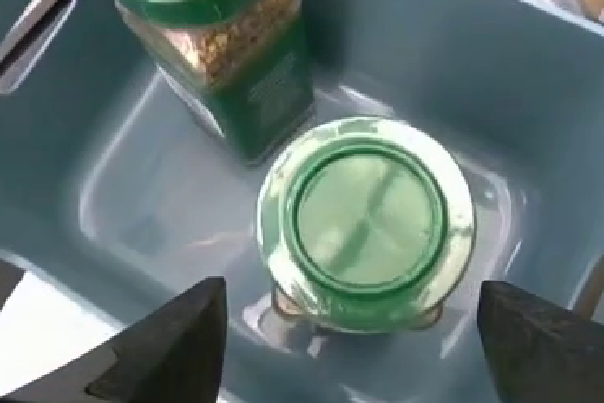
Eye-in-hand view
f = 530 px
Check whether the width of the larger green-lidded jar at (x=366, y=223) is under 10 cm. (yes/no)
Yes.
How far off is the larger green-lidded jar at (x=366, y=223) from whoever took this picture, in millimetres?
106 mm.
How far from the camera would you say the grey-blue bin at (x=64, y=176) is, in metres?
0.222 m.
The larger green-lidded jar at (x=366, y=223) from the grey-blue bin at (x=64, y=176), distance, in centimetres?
16.2 cm.
